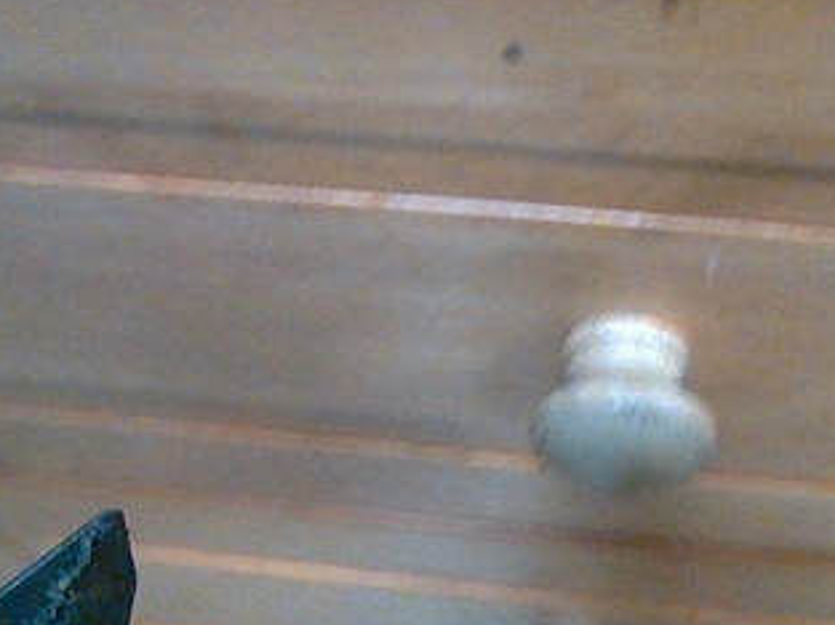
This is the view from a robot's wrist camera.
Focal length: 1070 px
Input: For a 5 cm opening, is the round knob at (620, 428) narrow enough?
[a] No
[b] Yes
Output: [b]
